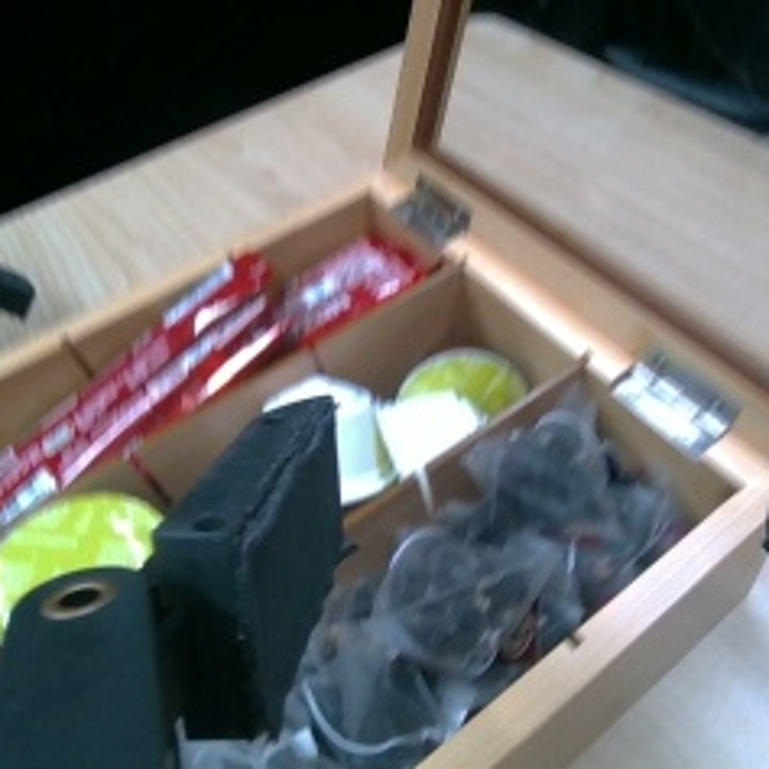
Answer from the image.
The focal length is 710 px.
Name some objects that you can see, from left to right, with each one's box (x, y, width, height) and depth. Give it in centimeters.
1. red snack wrapper: [55, 295, 221, 195]; 25.6 cm
2. red snack wrapper: [146, 315, 149, 117]; 25.6 cm
3. red snack wrapper: [282, 237, 143, 107]; 30.1 cm

